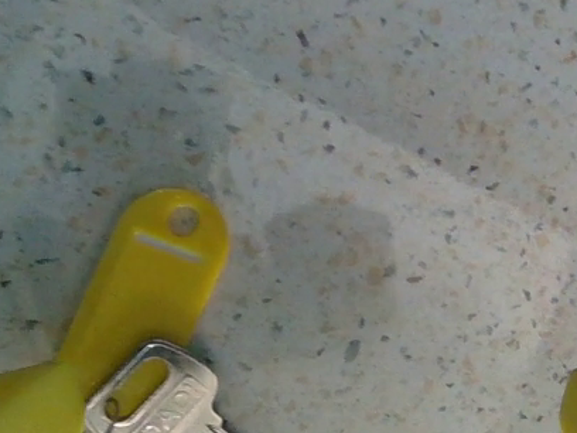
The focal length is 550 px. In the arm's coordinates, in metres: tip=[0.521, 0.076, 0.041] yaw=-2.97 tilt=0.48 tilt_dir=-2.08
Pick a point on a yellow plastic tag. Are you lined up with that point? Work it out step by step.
Yellow plastic tag: at (150, 278)
Where the gripper would land: (282, 338)
Gap right in the picture ≈ -0.027 m
Gap up in the picture ≈ 0.016 m
Picture right, in the arm's axes = (cos(yaw), sin(yaw)) = (cos(-2.97), sin(-2.97)) = (-0.985, -0.171)
Picture up, in the arm's axes = (-sin(yaw), cos(yaw)) = (0.171, -0.985)
Move = gap right · picture right + gap up · picture up = -0.027 · (-0.985, -0.171) + 0.016 · (0.171, -0.985) = (0.029, -0.011) m
Goal = tip + move = (0.521, 0.076) + (0.029, -0.011) = (0.550, 0.065) m
Length of the move = √(0.029² + (-0.011)²) = 0.031 m
Lined up (within 0.02 m)? 0.031 ≥ 0.02, so no
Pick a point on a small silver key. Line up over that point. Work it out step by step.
Small silver key: at (178, 426)
Where the gripper would land: (282, 338)
Gap right in the picture ≈ -0.022 m
Gap up in the picture ≈ -0.016 m
Picture right, in the arm's axes = (cos(yaw), sin(yaw)) = (cos(-2.97), sin(-2.97)) = (-0.985, -0.171)
Picture up, in the arm's axes = (-sin(yaw), cos(yaw)) = (0.171, -0.985)
Move = gap right · picture right + gap up · picture up = -0.022 · (-0.985, -0.171) + (-0.016) · (0.171, -0.985) = (0.019, 0.020) m
Goal = tip + move = (0.521, 0.076) + (0.019, 0.020) = (0.540, 0.096) m
Length of the move = √(0.019² + 0.020²) = 0.028 m
Lined up before the move (within 0.02 m)? 0.028 ≥ 0.02, so no
